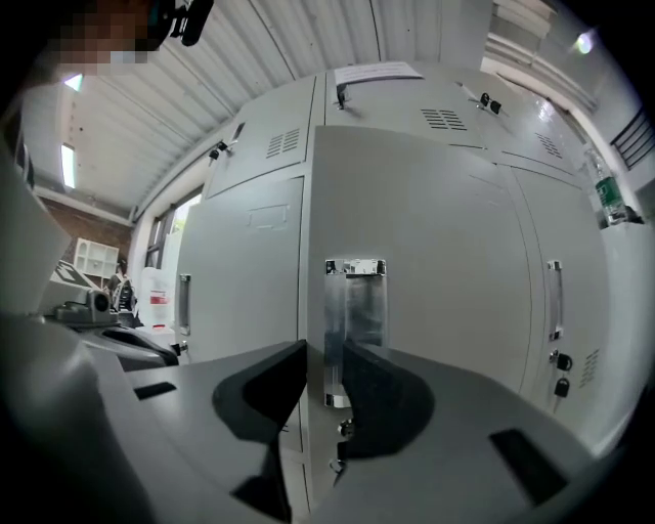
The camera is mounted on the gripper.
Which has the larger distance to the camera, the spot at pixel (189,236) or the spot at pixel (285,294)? the spot at pixel (189,236)
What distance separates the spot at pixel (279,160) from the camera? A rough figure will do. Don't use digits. two hundred thirty-two millimetres
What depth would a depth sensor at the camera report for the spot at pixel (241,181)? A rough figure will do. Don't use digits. two hundred fifty-two millimetres
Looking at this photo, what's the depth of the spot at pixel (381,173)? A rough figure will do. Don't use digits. one hundred thirty-two millimetres
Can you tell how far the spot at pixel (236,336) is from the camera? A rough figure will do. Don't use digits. one hundred eighty-six millimetres
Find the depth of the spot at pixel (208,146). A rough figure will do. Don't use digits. one thousand one hundred eighty-two millimetres
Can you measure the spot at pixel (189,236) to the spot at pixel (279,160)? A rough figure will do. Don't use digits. two hundred twenty-four millimetres
